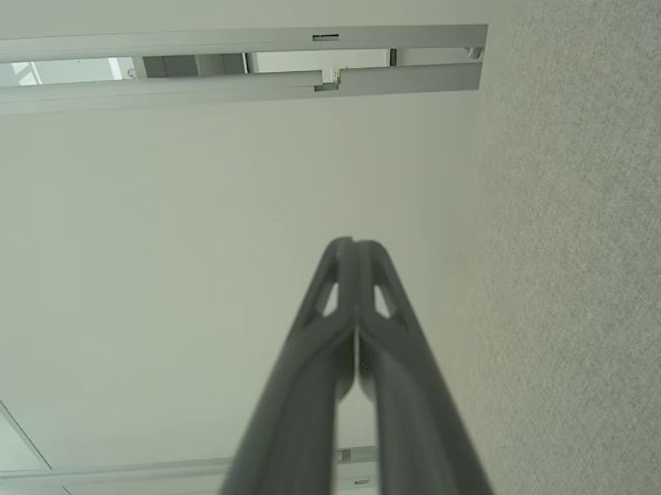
The surface at (171, 102) is more remote from the camera than the surface at (517, 457) by 0.363 m.
Measured from the camera, the surface at (544, 122) is 0.267 m away.
From where the picture was taken, the surface at (455, 89) is about 0.704 m away.
The distance from the camera to the surface at (483, 318) is 0.393 m.
The z-distance from the camera to the surface at (406, 85) is 0.699 m.
A string stretched from the surface at (406, 85) to the surface at (455, 89) would measure 0.073 m.
In this image, the depth of the surface at (527, 360) is roughly 0.310 m.
